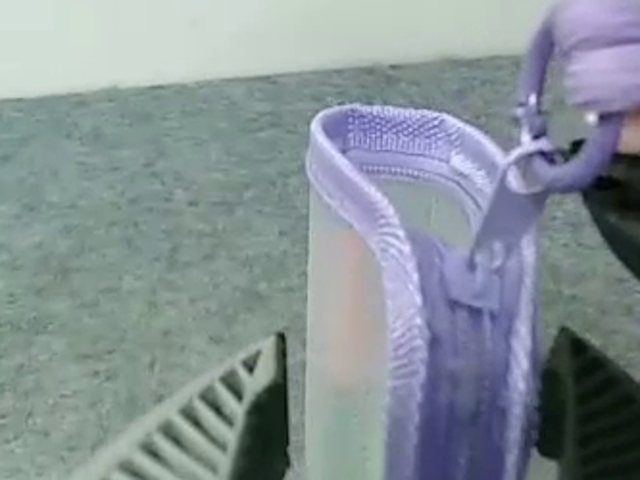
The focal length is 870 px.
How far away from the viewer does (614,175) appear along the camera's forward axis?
0.343ft

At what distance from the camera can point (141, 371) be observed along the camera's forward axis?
1.279ft

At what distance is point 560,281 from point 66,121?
293 mm

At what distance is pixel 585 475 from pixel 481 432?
0.096 ft

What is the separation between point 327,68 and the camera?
22.10 inches

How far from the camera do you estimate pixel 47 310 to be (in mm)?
412

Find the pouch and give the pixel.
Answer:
[383, 406]

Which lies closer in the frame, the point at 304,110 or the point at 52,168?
the point at 52,168

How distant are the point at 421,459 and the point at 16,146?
414 mm

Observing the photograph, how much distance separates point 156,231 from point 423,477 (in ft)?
1.109

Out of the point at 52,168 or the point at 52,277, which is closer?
the point at 52,277

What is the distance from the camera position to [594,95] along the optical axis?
0.301 ft

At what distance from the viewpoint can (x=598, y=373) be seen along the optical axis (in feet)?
0.398

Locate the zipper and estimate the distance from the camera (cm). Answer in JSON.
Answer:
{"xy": [485, 271], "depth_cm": 12.6}

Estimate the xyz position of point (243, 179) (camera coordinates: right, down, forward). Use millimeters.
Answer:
(-43, -34, 482)

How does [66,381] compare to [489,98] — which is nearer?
[66,381]

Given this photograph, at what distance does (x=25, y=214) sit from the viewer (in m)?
0.455

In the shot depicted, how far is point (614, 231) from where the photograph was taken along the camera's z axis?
10.4 centimetres

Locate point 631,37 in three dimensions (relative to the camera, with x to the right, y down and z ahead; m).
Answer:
(0.033, -0.022, 0.091)
